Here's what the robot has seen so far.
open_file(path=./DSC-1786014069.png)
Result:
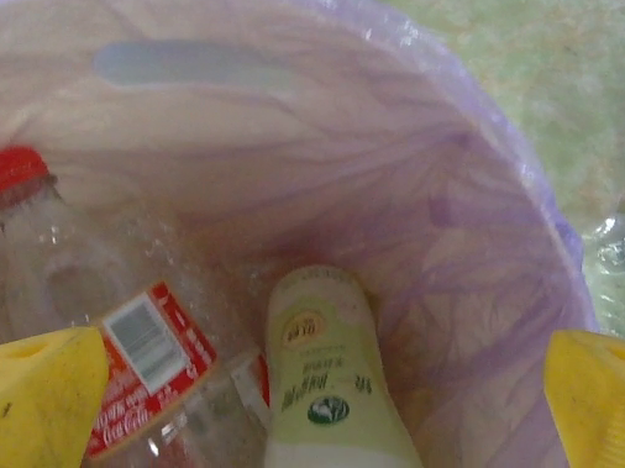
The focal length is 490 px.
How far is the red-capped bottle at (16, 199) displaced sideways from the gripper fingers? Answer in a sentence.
The left-right offset of the red-capped bottle at (16, 199) with respect to the end effector is 13.0 centimetres to the left.
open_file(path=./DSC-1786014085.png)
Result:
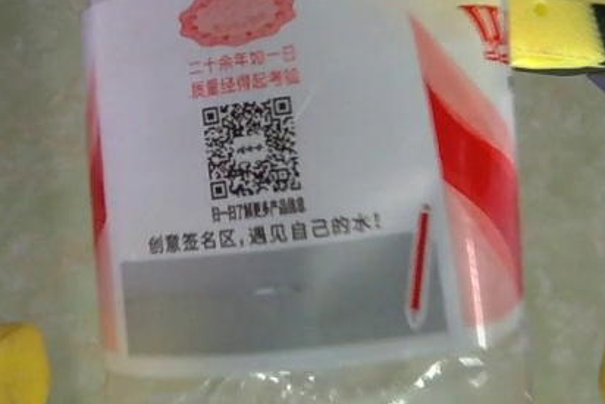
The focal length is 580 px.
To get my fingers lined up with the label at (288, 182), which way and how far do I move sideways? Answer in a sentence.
Seen from the wrist camera, the label at (288, 182) is offset from the fingertips by 0.4 centimetres to the left.
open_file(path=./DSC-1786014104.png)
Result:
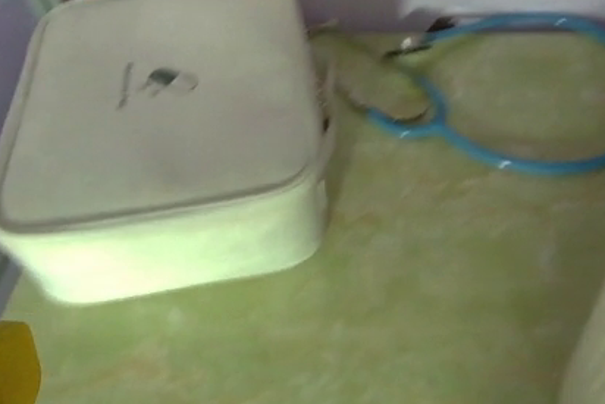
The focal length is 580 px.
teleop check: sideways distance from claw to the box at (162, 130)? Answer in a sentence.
The lateral shift required before the jaws line up with the box at (162, 130) is 11.3 centimetres to the left.
